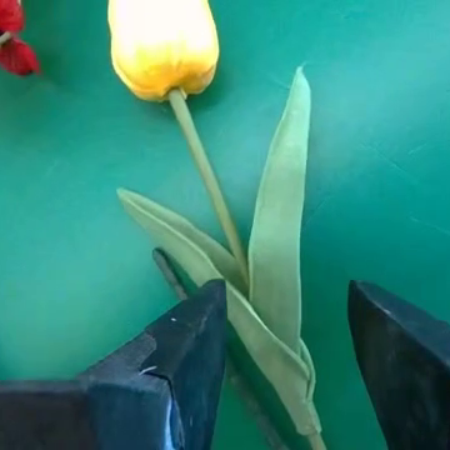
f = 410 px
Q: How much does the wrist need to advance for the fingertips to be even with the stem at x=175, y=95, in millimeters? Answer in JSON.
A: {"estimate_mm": 36}
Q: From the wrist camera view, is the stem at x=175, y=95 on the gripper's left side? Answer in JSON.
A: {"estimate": true}
